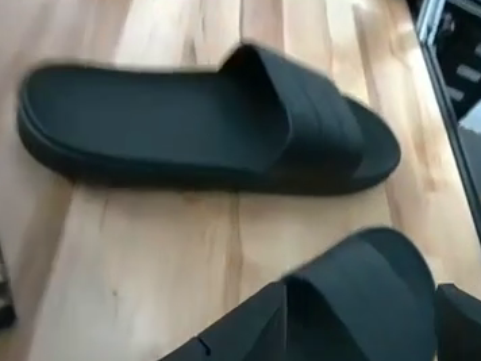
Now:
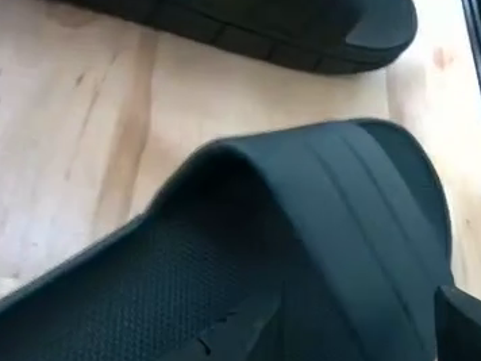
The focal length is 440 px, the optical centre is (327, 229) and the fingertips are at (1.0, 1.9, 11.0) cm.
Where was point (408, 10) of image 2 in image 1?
[393, 145]
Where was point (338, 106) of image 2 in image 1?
[354, 214]
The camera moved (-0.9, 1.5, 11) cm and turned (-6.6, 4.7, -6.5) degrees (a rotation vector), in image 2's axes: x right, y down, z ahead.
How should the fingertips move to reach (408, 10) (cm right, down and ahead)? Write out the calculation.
Match in image 1: (393, 145)
Lens distortion: small
With the camera's turn undone = (393, 145) rotated by (6.6, -4.7, 6.5) degrees = (370, 98)
Shift in y = 98 - 10 = 88 px
Pixels from centre = 98 - 229 = -131 px
Depth = (focal length × move down - pixels from centre × move ahead) / shift = (440 × 1.5 - (-131) × 11) / 88 = (660 - (-1441)) / 88 = 2101 / 88 = 23.9 cm
Right of the camera = (x - centre x) × depth / focal length = (408 - 327) × 23.9 / 440 = 4.4 cm
Down from the camera = (y - centre y) × depth / focal length = (10 - 229) × 23.9 / 440 = -11.9 cm
From the fingertips = (right, down, depth) - fingertips = (4.4, -11.9, 23.9) - (1.0, 1.9, 11.0) = (3.4, -13.8, 12.9) cm
Between the fingers? no
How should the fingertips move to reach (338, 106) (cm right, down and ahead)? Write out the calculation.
Match in image 1: (354, 214)
Lens distortion: small
With the camera's turn undone = (354, 214) rotated by (6.6, -4.7, 6.5) degrees = (322, 164)
Shift in y = 164 - 106 = 58 px
Pixels from centre = 164 - 229 = -65 px
Depth = (focal length × move down - pixels from centre × move ahead) / shift = (440 × 1.5 - (-65) × 11) / 58 = (660 - (-715)) / 58 = 1375 / 58 = 23.7 cm
Right of the camera = (x - centre x) × depth / focal length = (338 - 327) × 23.7 / 440 = 0.6 cm
Down from the camera = (y - centre y) × depth / focal length = (106 - 229) × 23.7 / 440 = -6.6 cm
From the fingertips = (right, down, depth) - fingertips = (0.6, -6.6, 23.7) - (1.0, 1.9, 11.0) = (-0.4, -8.5, 12.7) cm
Between the fingers? no
